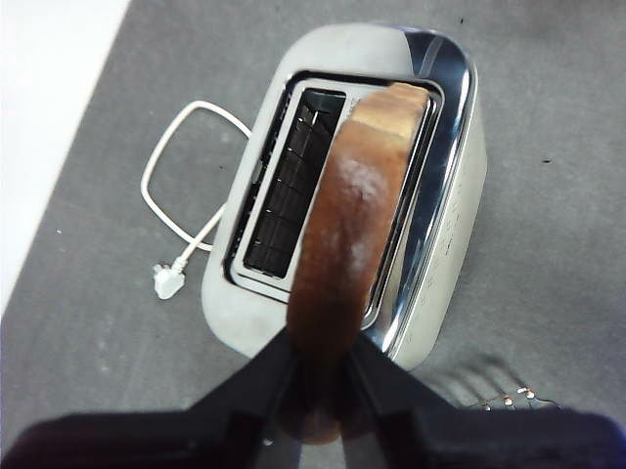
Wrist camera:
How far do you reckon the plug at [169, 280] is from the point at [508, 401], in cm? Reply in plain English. The distance of the plug at [169, 280] from the point at [508, 401] is about 38.9 cm.
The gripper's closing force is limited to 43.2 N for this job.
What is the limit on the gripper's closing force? The gripper's closing force is limited to 43.2 N.
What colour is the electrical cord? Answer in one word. White
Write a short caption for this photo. A gripper holds a piece of bread over a two-slot toaster on a grey surface.
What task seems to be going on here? Putting bread in a toaster
